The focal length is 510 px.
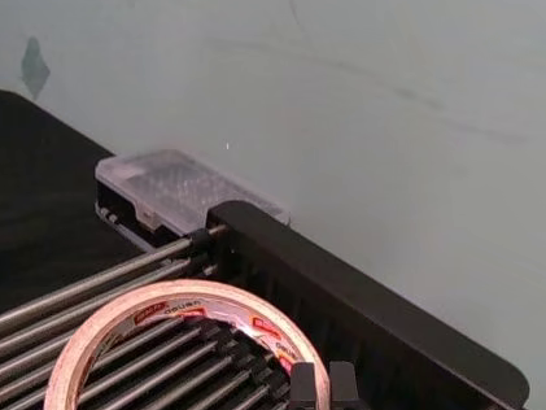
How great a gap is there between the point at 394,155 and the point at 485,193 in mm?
69

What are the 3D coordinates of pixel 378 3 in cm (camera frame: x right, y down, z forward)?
(6.9, -13.2, 33.4)

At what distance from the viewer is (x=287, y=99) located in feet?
1.35

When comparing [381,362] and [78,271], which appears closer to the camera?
[381,362]

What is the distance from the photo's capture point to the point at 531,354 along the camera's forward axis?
0.33m

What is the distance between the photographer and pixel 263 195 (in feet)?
1.51

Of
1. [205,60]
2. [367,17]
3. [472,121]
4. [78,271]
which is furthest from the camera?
[205,60]

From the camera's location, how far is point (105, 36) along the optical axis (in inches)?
21.83

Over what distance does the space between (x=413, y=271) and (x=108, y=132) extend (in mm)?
397

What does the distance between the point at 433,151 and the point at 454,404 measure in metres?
0.16

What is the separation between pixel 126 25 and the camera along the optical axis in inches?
20.70

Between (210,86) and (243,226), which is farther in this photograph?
(210,86)

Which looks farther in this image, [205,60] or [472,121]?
[205,60]

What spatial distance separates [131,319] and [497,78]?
24.3 centimetres

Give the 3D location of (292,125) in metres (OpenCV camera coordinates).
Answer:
(0.016, -0.064, 0.414)

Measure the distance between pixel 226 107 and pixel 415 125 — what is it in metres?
0.19

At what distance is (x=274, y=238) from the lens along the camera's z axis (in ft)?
1.07

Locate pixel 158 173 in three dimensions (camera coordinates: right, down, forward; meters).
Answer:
(-0.101, -0.028, 0.461)

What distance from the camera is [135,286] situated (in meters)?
0.31

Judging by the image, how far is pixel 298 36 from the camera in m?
0.39

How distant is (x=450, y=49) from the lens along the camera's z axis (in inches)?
12.18

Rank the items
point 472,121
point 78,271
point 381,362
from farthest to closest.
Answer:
point 78,271 > point 472,121 > point 381,362

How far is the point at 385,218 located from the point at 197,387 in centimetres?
17.8
